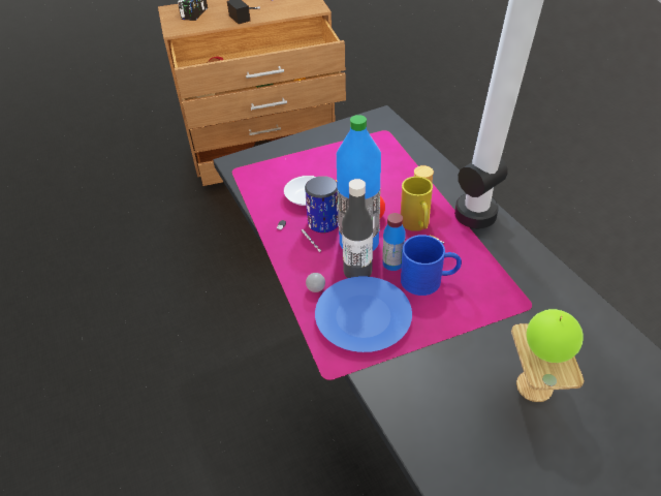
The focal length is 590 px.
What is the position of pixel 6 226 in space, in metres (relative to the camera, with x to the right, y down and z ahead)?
(-1.376, -0.090, 2.522)

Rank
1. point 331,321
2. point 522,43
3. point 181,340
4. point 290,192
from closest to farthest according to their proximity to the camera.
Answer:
point 522,43, point 331,321, point 290,192, point 181,340

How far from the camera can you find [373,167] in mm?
1130

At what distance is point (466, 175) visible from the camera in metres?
1.257

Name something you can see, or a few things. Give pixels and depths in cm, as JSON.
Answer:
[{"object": "bottle", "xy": [357, 234], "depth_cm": 113.4}, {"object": "mug", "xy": [425, 274], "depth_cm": 114.9}]

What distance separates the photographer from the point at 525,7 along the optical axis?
0.977 meters

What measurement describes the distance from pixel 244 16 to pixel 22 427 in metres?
1.649

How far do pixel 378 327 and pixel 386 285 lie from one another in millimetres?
100

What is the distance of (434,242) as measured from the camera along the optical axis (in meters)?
1.186

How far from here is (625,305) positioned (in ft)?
6.868

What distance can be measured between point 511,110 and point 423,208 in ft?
0.863

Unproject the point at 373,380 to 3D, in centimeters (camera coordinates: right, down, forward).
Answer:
(7.6, 23.7, 105.8)

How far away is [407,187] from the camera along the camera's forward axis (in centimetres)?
131.4

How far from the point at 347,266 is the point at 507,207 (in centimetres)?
147.7

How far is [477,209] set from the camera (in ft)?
4.290

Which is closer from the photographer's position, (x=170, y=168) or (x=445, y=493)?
(x=445, y=493)

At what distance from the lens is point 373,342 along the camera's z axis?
110.3 centimetres

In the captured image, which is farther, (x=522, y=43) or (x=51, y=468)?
(x=51, y=468)
